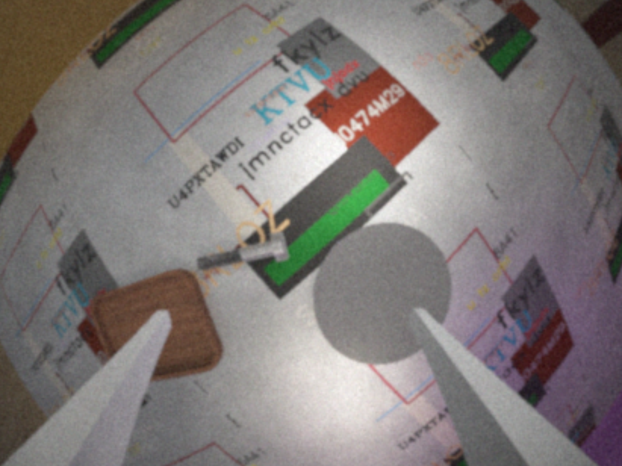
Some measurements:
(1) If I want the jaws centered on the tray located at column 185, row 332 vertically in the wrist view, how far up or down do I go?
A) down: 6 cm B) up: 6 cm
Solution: A) down: 6 cm
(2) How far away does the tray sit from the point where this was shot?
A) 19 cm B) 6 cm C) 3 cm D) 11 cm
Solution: A) 19 cm
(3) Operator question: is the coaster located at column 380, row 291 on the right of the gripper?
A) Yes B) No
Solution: A) Yes
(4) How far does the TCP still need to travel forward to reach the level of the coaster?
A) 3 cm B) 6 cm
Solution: B) 6 cm
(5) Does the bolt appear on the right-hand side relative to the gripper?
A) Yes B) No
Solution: B) No
